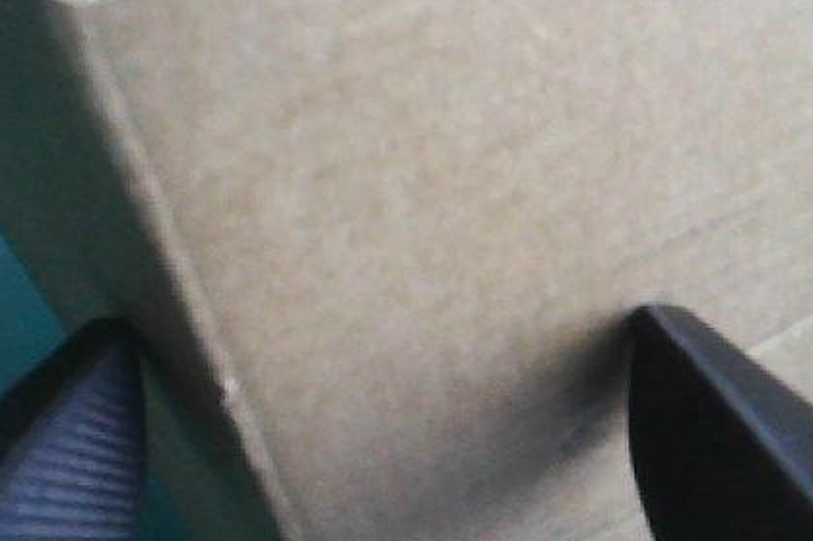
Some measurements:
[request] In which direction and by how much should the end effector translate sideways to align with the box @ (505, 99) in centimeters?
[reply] right 1.1
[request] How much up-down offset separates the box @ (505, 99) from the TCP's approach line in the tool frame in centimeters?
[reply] up 4.1
